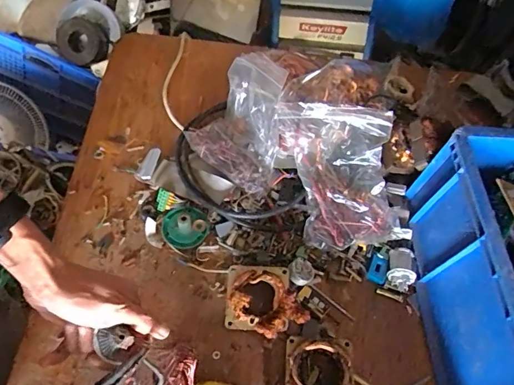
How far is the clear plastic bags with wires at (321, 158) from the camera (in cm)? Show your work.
Opposite edges: (183, 133), (390, 133)
Physical size ≈ 30.9 cm
Size in the image = 390 − 183 = 207 px
Focal length ≈ 420 px
Distance from the camera = focal length × physical size / size in the image = 420 × 30.9 / 207 = 62.7 cm
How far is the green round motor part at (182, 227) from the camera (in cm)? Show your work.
Opposite edges: (160, 227), (210, 227)
Physical size ≈ 7.4 cm
Size in the image = 210 − 160 = 50 px
Distance from the camera = focal length × physical size / size in the image = 420 × 7.4 / 50 = 62.2 cm
